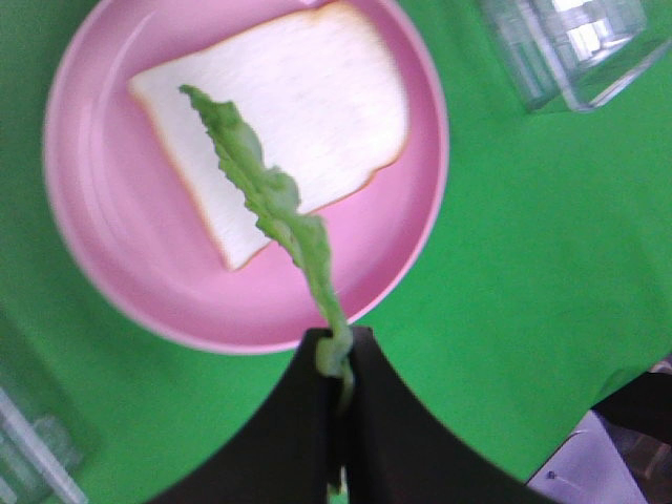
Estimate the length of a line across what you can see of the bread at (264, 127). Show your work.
Physical span ≈ 13.6 cm
Edges: (180, 175), (392, 56)
Apparent span = sqrt((392 - 180)^2 + (175 - 56)^2) = 243 px
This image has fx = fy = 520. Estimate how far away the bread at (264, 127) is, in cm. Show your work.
Distance = focal length * physical span / apparent span = 520 * 13.6 / 243 = 29.1 cm
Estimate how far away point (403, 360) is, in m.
0.332
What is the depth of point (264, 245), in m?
0.270
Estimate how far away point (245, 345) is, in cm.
27.5
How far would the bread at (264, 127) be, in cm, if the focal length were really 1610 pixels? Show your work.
Distance = focal length * physical span / apparent span = 1610 * 13.6 / 243 = 90.1 cm
